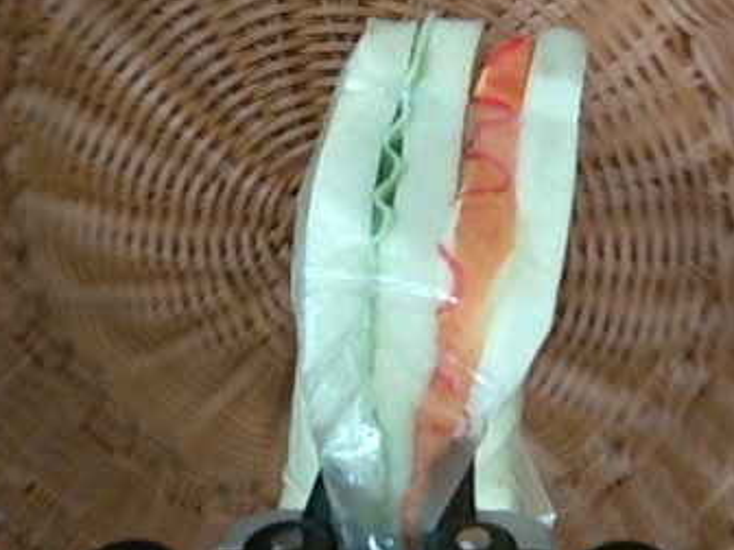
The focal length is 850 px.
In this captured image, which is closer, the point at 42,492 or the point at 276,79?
the point at 276,79

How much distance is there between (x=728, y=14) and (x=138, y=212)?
0.178m

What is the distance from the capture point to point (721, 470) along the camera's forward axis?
0.236 metres

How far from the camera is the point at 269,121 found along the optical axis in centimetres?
25.0

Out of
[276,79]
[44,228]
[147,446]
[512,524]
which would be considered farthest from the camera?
[147,446]

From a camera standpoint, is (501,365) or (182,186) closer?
(501,365)

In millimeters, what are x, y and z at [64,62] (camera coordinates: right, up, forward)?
(-88, 63, 255)

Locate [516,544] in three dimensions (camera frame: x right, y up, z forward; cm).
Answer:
(2.1, -3.7, 11.9)

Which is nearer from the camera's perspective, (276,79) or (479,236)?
(479,236)

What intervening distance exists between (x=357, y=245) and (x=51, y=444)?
0.600 feet

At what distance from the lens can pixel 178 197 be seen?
0.264 m

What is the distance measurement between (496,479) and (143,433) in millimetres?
180

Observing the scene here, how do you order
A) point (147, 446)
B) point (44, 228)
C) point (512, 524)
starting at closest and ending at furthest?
1. point (512, 524)
2. point (44, 228)
3. point (147, 446)

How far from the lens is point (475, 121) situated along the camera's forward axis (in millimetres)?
150

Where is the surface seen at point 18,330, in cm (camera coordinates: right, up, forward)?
(-11.0, -1.7, 28.6)

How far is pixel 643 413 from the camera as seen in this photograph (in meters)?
0.260

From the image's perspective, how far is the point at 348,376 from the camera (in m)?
0.140

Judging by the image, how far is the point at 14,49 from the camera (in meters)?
0.257

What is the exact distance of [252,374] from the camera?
0.284 metres

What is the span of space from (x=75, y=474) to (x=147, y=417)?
2.7 cm

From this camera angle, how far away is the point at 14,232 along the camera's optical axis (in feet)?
0.926

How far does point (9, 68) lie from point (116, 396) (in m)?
0.110

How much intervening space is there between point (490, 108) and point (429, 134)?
1.3cm
